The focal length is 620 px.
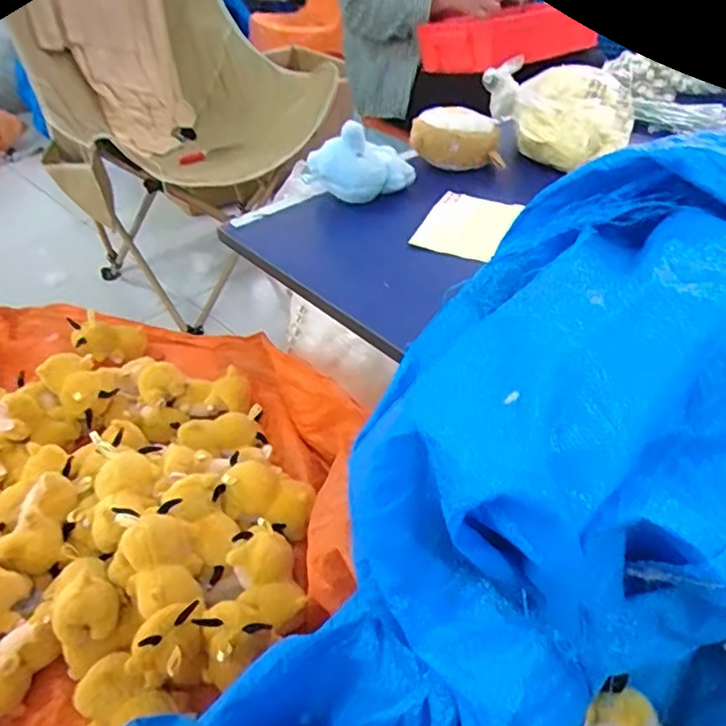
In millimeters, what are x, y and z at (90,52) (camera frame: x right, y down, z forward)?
(-646, -738, 1478)

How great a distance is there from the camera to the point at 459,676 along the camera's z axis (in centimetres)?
36.5

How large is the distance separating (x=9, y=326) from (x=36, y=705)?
76.4 centimetres

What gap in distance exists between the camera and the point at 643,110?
82.5 cm

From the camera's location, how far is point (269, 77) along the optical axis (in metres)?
1.550

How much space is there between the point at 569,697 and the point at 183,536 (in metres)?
0.600

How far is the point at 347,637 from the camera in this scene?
56.4cm

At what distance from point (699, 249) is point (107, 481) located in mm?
817

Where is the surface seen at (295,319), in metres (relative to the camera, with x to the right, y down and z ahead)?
(-0.115, -0.074, 1.058)

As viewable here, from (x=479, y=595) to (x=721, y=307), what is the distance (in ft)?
0.722

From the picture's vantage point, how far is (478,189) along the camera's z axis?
2.406ft

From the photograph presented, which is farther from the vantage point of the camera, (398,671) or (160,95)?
(160,95)

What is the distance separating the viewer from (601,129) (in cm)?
67.9

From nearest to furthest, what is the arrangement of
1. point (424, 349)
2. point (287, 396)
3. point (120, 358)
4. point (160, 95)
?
point (424, 349) → point (287, 396) → point (120, 358) → point (160, 95)

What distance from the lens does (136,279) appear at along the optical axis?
1596mm

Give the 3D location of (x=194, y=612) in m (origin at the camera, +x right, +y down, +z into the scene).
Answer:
(-0.206, 0.305, 0.762)

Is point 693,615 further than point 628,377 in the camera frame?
Yes

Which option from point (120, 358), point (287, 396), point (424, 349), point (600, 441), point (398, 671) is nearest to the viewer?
point (600, 441)

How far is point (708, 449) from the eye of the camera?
34.0cm

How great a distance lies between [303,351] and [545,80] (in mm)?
561

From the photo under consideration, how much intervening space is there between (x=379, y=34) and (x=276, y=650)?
4.477 feet

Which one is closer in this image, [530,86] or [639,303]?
[639,303]

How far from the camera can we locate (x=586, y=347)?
0.304 metres
